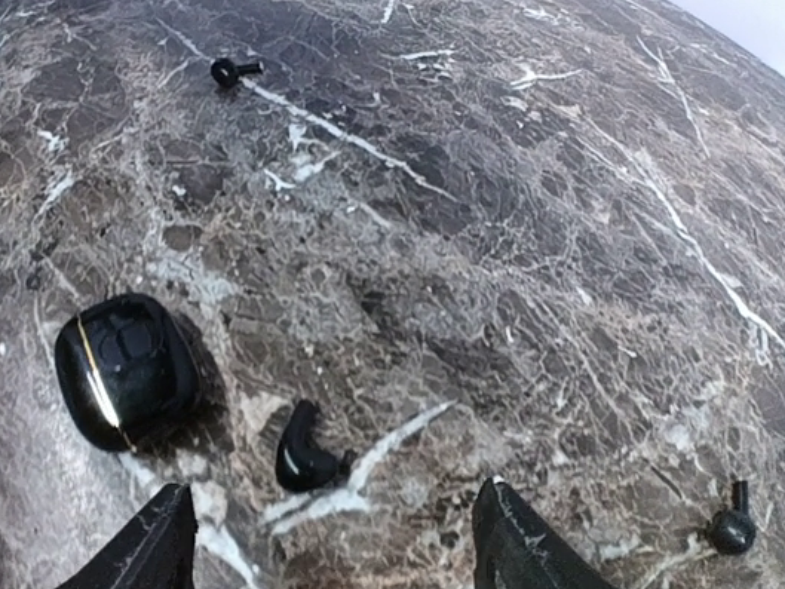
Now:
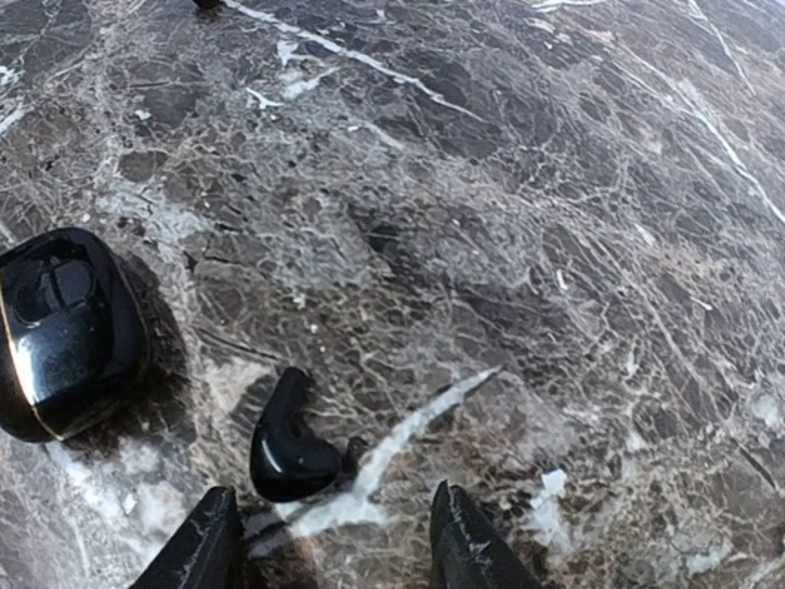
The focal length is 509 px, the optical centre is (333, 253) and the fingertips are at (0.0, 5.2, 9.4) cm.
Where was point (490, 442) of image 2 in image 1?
[446, 455]
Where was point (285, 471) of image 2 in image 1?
[300, 472]
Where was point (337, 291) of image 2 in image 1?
[337, 343]
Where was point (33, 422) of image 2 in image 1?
[116, 439]
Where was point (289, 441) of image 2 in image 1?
[302, 451]
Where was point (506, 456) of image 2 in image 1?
[458, 465]
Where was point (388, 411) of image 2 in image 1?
[372, 431]
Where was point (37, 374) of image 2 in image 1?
[122, 405]
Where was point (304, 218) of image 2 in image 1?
[312, 286]
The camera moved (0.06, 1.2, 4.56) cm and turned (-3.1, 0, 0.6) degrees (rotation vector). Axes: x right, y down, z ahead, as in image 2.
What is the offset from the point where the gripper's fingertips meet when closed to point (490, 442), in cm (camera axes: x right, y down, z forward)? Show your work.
In image 1: (446, 455)
Lens distortion: significant, but it mostly cancels in the depth
With the camera's turn undone = (446, 455) rotated by (3.1, 0, -0.6) degrees = (446, 423)
Parallax in x = 446 - 490 = -44 px
Pixels from centre = 446 - 333 = 113 px
Depth = (focal length * move right - pixels from centre * move ahead) / parallax = (509 * 0.06 - 113 * 4.56) / (-44) = (30.54 - 515.28) / (-44) = -484.74 / (-44) = 11.0 cm
Right of the camera ≈ 3.7 cm
Down from the camera ≈ 4.4 cm
From the fingertips = (right, down, depth) - fingertips = (3.7, 4.4, 11.0) - (0.0, 5.2, 9.4) = (3.7, -0.8, 1.6) cm
If I closed now, would that point be between the fingertips? no
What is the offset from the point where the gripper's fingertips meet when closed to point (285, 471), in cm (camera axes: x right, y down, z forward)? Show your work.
In image 1: (300, 472)
Lens distortion: too large to triangulate
Depth by eye ≈ 9.5 cm
Right of the camera ≈ -0.9 cm
Down from the camera ≈ 4.4 cm
From the fingertips = (right, down, depth) - fingertips = (-0.9, 4.4, 9.5) - (0.0, 5.2, 9.4) = (-0.9, -0.8, 0.1) cm
If I closed now, would that point be between the fingertips? maybe
